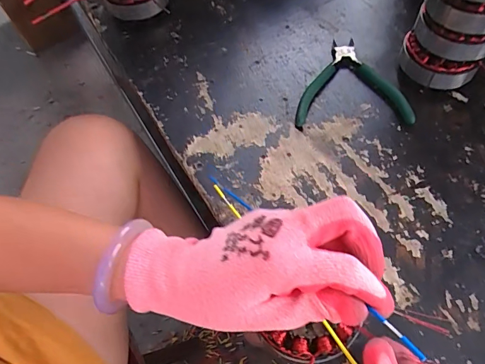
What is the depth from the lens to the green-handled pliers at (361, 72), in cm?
45.9
